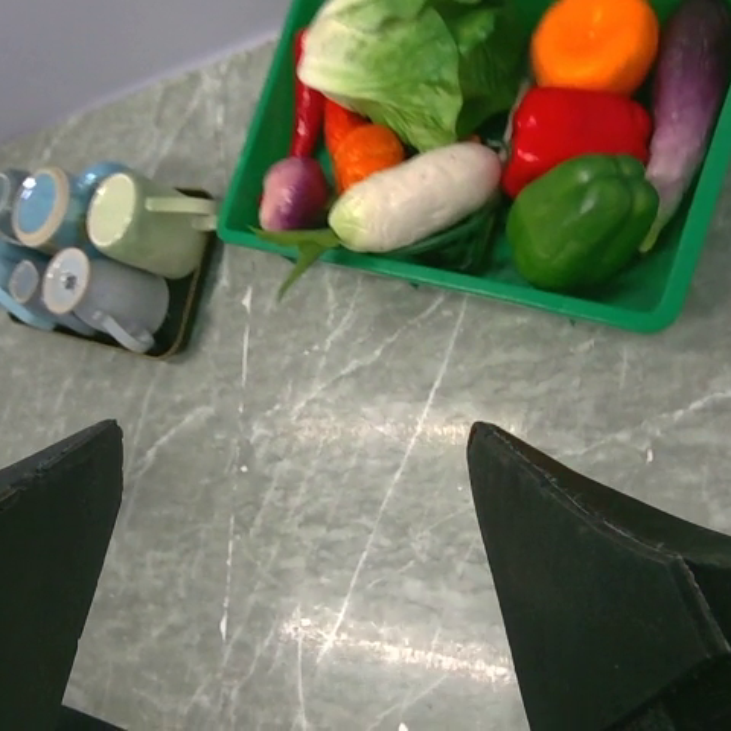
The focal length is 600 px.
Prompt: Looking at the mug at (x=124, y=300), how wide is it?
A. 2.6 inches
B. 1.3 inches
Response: A

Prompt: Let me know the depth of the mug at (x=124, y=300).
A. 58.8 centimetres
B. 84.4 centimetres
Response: A

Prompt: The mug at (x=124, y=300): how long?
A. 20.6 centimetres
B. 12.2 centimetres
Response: B

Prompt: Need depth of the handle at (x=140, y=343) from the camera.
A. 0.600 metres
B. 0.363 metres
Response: A

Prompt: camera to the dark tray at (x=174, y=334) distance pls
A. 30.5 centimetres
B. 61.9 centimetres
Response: B

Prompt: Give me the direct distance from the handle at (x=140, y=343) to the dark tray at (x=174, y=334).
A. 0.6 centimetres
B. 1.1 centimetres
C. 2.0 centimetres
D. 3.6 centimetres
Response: D

